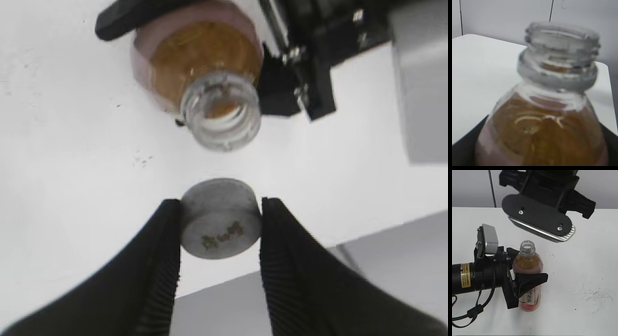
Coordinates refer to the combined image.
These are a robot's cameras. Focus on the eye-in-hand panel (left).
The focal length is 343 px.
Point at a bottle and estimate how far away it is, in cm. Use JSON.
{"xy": [199, 59], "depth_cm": 13.8}
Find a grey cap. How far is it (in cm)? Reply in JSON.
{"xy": [219, 218], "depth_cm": 11.2}
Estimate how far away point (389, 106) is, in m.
0.41
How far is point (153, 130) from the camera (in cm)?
36.3
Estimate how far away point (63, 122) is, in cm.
33.6
